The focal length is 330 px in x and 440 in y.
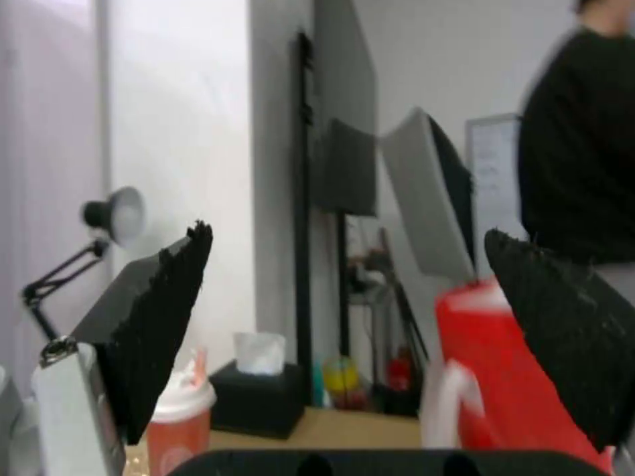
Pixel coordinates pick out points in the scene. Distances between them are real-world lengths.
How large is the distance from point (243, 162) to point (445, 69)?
2.374 metres

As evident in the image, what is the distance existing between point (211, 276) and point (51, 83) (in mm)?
790

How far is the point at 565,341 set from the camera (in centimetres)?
8.4

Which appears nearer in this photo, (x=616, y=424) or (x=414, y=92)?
(x=616, y=424)

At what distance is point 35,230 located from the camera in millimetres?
1144

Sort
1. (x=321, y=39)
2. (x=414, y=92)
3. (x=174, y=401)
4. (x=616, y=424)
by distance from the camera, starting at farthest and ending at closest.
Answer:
(x=414, y=92), (x=321, y=39), (x=174, y=401), (x=616, y=424)

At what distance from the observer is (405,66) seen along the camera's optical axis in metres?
2.819

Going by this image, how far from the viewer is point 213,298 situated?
0.954 metres

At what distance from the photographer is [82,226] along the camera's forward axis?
3.550ft

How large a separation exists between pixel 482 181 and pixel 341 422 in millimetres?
2242

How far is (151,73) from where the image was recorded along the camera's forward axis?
102.2cm

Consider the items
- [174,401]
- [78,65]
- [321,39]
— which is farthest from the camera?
[78,65]

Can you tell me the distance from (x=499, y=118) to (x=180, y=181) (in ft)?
7.914

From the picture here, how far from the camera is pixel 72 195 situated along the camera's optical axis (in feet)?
3.585

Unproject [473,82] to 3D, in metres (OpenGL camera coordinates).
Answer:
(1.278, 0.953, -2.623)

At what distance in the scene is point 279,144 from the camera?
104.6 centimetres

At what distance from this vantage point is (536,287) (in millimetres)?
94

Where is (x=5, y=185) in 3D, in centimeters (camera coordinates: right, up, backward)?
(-108.7, 13.6, -113.2)

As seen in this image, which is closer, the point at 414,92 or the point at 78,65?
the point at 78,65

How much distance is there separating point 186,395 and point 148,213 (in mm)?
750

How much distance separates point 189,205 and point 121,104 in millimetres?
371

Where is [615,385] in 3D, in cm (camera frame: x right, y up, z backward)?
(6.7, -2.5, -7.2)

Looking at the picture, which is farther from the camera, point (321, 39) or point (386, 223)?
point (386, 223)
